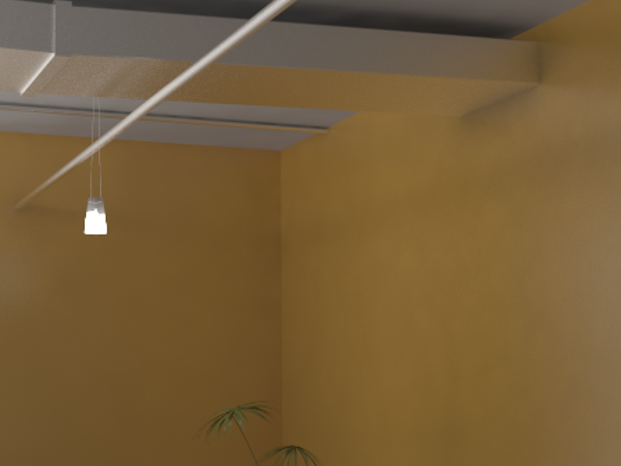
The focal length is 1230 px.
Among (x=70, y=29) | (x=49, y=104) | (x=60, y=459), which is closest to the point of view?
(x=70, y=29)

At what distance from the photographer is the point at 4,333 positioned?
11211 millimetres

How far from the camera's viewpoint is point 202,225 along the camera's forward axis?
1218 cm

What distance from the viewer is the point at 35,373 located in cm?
1128

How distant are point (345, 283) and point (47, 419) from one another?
3.04 m

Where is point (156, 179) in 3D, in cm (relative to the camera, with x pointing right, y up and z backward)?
(-151, 53, -1204)

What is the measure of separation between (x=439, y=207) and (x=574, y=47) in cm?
186

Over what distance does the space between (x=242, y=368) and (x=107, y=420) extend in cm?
147

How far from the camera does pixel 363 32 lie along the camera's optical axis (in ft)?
26.7

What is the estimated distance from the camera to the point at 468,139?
371 inches

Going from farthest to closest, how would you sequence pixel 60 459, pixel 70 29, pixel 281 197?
pixel 281 197 > pixel 60 459 > pixel 70 29

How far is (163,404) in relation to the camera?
463 inches

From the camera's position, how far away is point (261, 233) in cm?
1244

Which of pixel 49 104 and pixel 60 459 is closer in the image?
pixel 49 104

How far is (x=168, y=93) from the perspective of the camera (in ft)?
23.8

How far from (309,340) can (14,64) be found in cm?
511

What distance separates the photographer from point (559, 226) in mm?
8354

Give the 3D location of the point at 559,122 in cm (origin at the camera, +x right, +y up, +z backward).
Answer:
(161, 72, -843)

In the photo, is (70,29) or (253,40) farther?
(253,40)

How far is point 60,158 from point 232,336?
7.96 ft

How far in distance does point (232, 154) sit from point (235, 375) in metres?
2.21

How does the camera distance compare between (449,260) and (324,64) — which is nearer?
(324,64)

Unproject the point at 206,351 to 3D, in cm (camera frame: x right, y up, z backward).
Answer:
(-102, -116, -1203)
